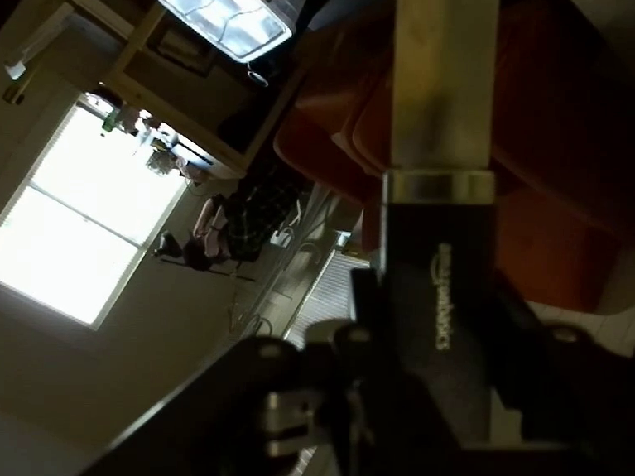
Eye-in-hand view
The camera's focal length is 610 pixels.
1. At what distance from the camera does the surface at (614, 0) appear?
1.23 m
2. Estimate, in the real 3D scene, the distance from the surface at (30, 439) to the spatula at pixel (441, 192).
4.25 m
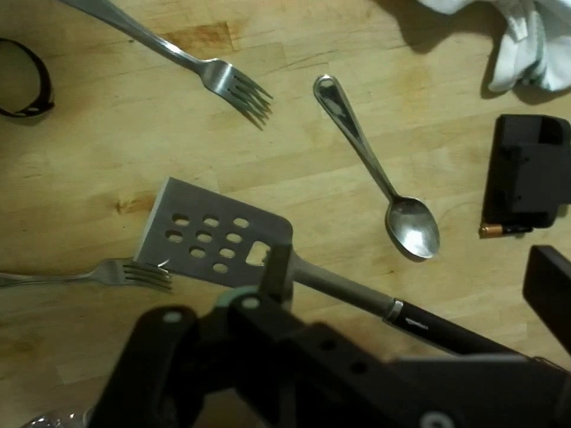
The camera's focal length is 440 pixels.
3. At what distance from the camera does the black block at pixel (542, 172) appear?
0.35 m
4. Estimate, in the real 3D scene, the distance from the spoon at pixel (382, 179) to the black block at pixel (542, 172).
0.14 m
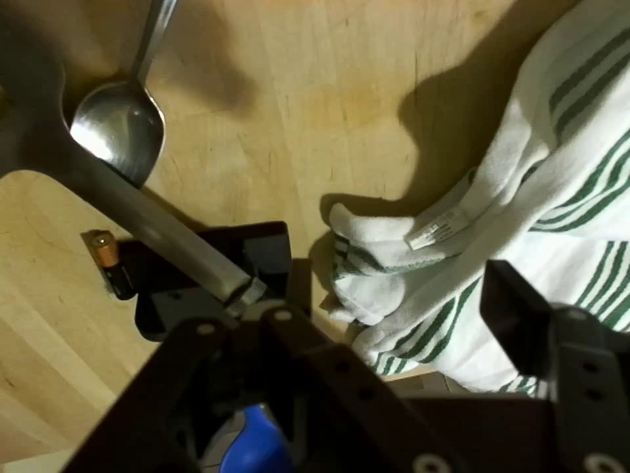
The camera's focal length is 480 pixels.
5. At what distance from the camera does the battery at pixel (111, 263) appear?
0.28 m
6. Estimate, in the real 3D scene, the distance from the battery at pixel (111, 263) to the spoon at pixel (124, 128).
0.09 m
